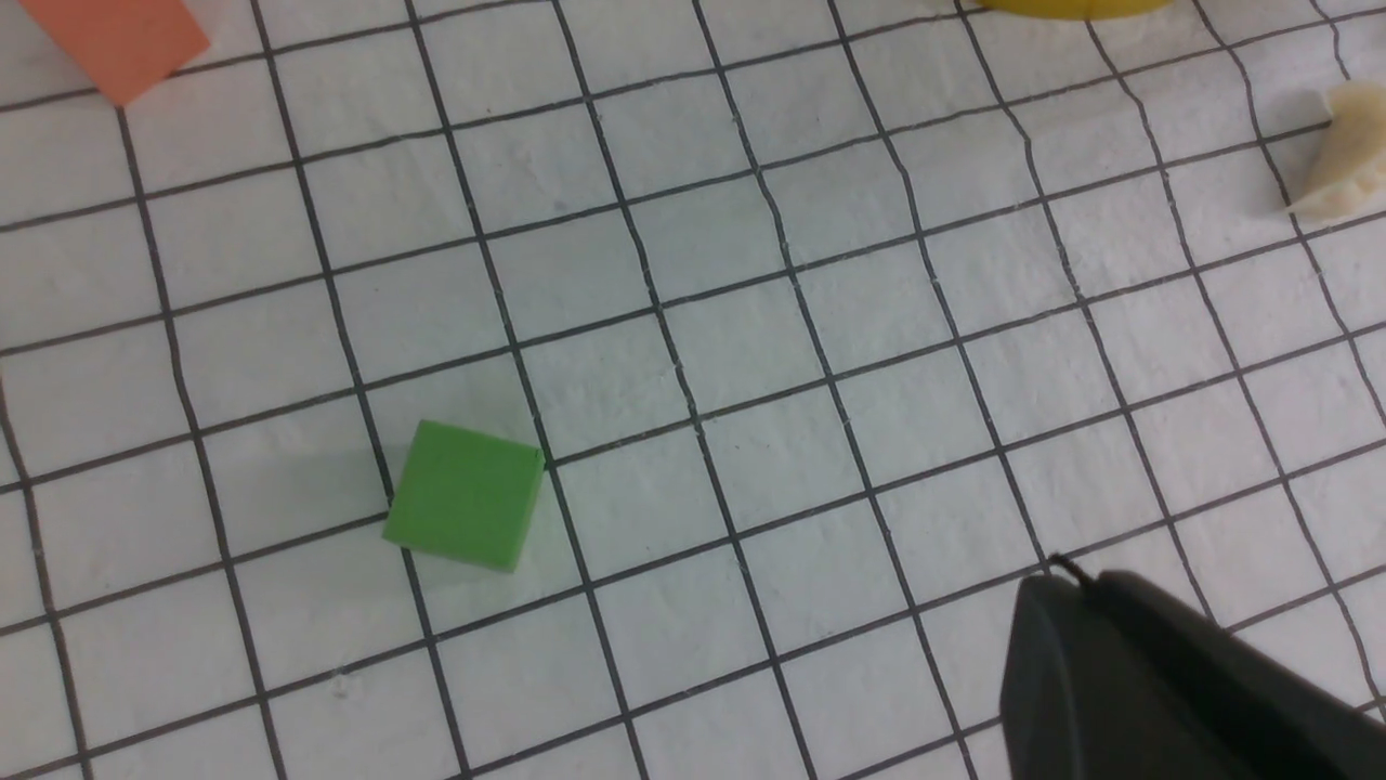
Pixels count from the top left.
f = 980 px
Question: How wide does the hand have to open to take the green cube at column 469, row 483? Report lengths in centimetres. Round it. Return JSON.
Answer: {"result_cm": 4}

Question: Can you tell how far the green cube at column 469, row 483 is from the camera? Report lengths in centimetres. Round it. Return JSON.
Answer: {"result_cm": 27}

